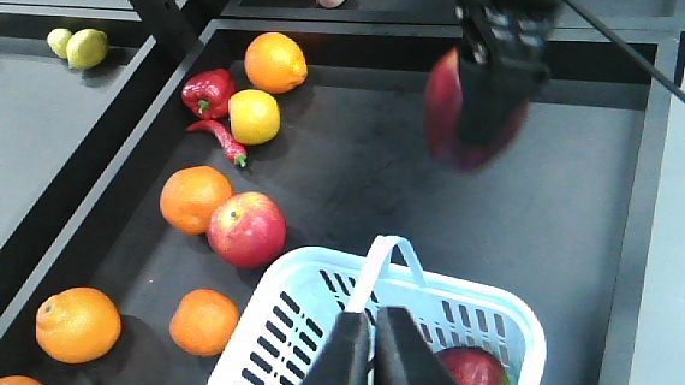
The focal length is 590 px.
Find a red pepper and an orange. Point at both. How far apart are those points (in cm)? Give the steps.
Red pepper: pixel (207, 93), depth: about 93.8 cm
Orange: pixel (78, 327), depth: about 71.4 cm
Offset across the image: about 33.4 cm
Depth offset = 93.8 - 71.4 = 22.4 cm
Straight-line distance = sqrt(offset across the image^2 + depth offset^2) = sqrt(33.4^2 + 22.4^2) = 40.2 cm
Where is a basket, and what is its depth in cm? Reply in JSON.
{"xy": [314, 283], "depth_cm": 60.8}
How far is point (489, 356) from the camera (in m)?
0.512
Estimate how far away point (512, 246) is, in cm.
69.7
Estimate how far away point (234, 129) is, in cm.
87.2
